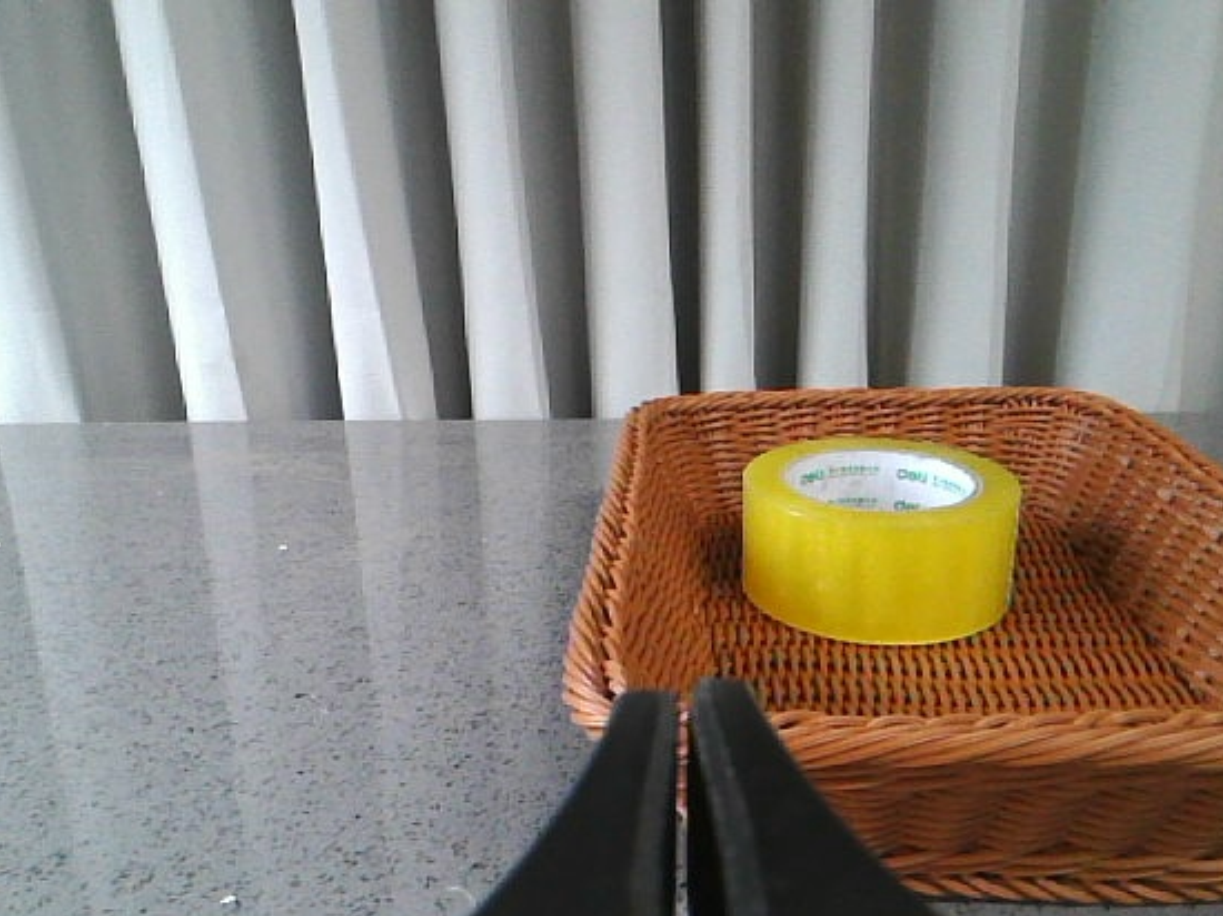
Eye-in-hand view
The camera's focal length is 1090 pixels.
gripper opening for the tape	10.9cm
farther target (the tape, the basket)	the tape
